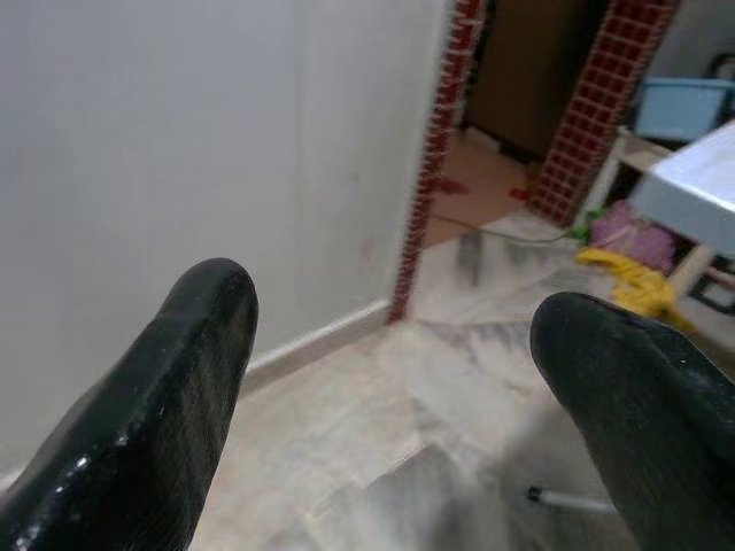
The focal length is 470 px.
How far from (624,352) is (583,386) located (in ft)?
0.04

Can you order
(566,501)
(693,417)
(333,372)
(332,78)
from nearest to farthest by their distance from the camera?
(693,417), (332,78), (566,501), (333,372)

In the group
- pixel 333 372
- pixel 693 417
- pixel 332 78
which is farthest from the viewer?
pixel 333 372

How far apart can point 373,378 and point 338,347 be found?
0.12 meters

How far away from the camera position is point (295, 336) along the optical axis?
1040mm

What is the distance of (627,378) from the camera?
0.07m

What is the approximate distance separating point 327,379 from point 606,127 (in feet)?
3.99

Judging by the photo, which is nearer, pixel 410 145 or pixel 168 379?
pixel 168 379

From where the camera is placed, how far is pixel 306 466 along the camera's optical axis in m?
0.93

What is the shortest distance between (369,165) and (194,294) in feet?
2.79

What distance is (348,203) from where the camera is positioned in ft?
3.02

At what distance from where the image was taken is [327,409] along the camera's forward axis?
40.34 inches

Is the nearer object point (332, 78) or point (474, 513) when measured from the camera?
point (332, 78)

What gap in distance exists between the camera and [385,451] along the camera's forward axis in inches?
38.22

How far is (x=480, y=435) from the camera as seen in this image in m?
1.03

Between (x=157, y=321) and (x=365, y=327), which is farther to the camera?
(x=365, y=327)

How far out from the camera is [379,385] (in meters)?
1.09

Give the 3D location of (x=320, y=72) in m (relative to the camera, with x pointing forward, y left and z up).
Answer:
(0.738, 0.078, 0.321)

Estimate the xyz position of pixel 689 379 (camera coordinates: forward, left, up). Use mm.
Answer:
(65, -45, -15)

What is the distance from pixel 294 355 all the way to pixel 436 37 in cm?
71.0

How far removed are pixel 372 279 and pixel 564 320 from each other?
1.02 meters

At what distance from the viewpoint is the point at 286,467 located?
917 millimetres

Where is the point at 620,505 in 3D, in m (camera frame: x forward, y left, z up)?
(0.078, -0.042, -0.039)
